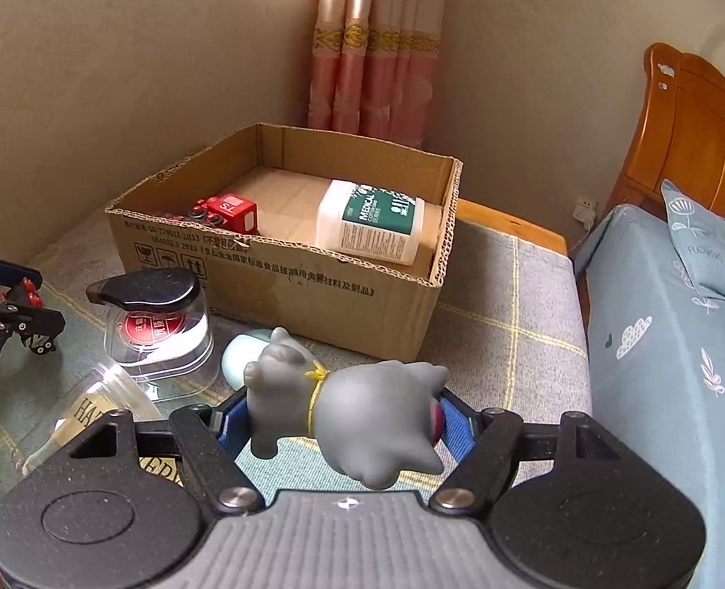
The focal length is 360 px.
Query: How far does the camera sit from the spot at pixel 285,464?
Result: about 19.3 centimetres
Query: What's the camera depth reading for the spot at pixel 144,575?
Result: about 3.2 centimetres
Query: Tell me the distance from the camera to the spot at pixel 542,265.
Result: about 38.3 centimetres
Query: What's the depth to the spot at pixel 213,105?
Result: about 52.2 centimetres
